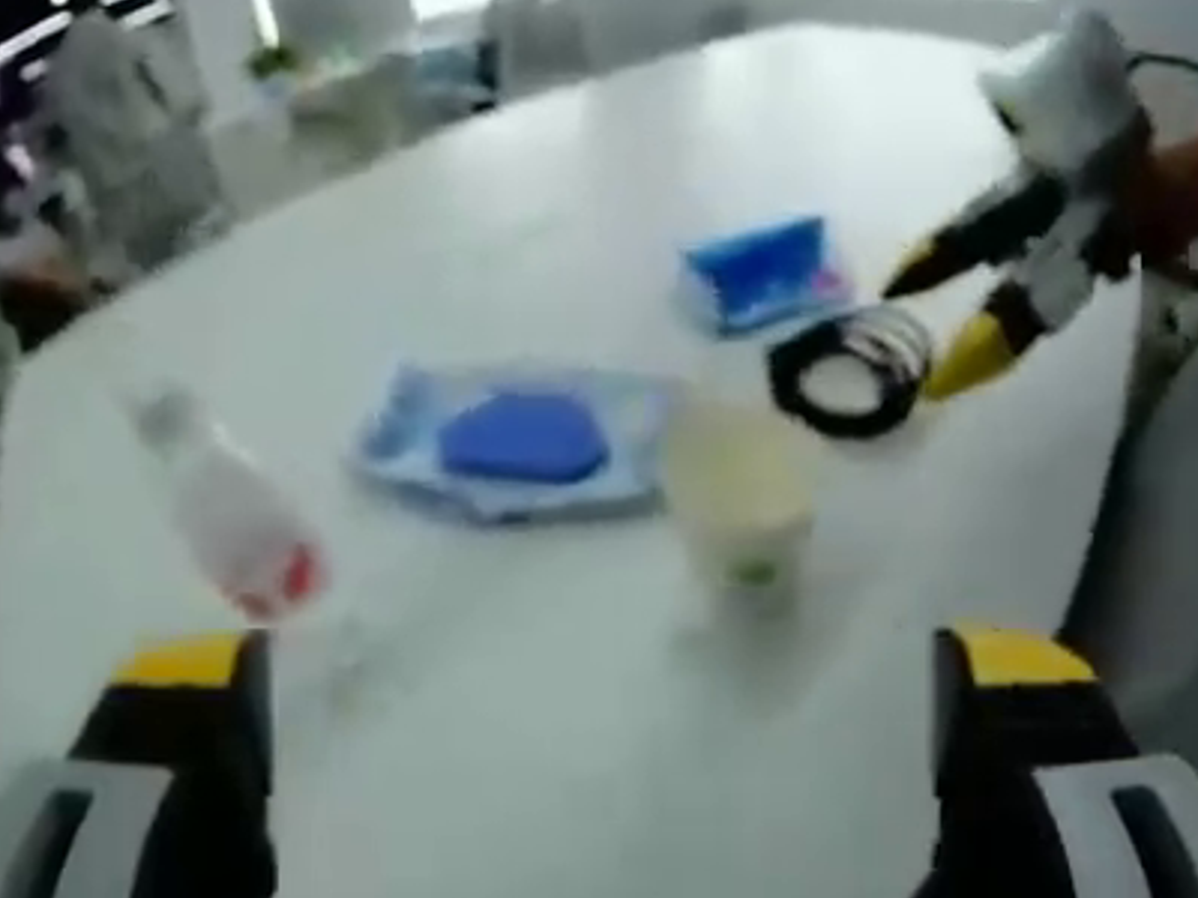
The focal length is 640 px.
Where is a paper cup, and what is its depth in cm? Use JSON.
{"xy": [735, 462], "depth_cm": 27.3}
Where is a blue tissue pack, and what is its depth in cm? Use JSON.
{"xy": [750, 282], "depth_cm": 50.2}
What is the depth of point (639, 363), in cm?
46.6
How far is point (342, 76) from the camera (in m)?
2.958
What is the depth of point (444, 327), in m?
0.550
